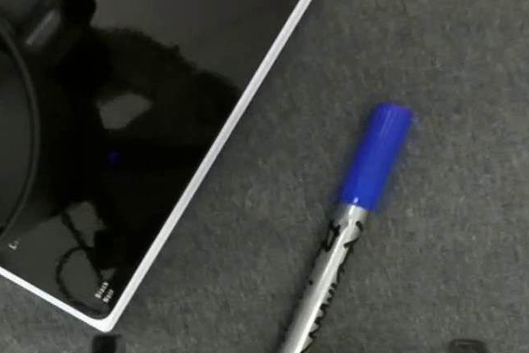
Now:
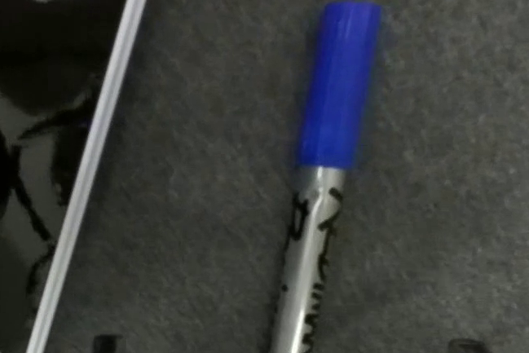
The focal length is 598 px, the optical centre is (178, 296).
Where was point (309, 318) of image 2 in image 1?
[323, 306]
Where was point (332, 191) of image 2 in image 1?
[357, 223]
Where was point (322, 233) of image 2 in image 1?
[345, 250]
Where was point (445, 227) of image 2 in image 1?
[423, 266]
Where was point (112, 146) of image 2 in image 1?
[216, 160]
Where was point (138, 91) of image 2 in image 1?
[242, 128]
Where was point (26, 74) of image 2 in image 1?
[178, 100]
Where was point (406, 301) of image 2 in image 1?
[387, 312]
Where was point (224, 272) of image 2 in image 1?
[269, 264]
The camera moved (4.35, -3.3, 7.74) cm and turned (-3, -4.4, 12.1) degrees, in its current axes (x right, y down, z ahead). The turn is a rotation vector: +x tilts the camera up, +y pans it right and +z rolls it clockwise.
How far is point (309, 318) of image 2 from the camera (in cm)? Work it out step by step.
In image 1: (323, 306)
Lens distortion: small
Without the rotation = (323, 306) rotated by (3, 4.4, -12.1) degrees = (368, 238)
Shift in y = 238 − 318 = -80 px
Pixels from centre = 238 − 296 = -58 px
Depth = (focal length × move down − pixels from centre × move ahead) / shift = (598 × (-3.3) − (-58) × 7.74) / (-80) = (-1973.4 − (-448.92)) / (-80) = -1524.48 / (-80) = 19.1 cm
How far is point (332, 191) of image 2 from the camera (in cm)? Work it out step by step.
In image 1: (357, 223)
Lens distortion: small
Without the rotation = (357, 223) rotated by (3, 4.4, -12.1) degrees = (386, 147)
Shift in x = 386 − 332 = 54 px
Pixels from centre = 386 − 178 = 208 px
Depth = (focal length × move right − pixels from centre × move ahead) / shift = (598 × 4.35 − 208 × 7.74) / 54 = (2601.3 − 1609.92) / 54 = 991.38 / 54 = 18.4 cm
